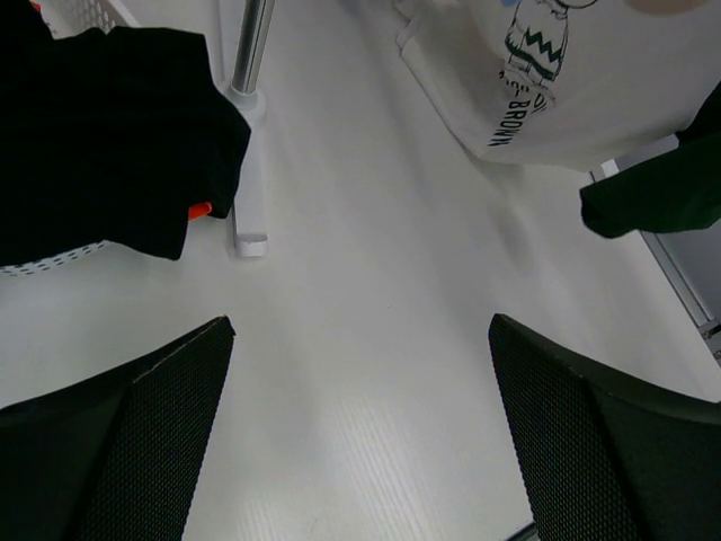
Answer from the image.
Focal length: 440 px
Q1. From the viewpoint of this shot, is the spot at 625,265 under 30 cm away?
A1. No

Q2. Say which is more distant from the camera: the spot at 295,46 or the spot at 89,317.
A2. The spot at 295,46

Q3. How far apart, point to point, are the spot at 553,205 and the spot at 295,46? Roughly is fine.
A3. Roughly 40 cm

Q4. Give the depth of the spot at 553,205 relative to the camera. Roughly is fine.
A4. Roughly 60 cm

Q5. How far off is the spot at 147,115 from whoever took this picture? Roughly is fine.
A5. Roughly 32 cm

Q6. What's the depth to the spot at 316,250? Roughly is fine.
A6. Roughly 46 cm

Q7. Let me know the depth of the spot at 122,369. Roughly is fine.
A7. Roughly 10 cm

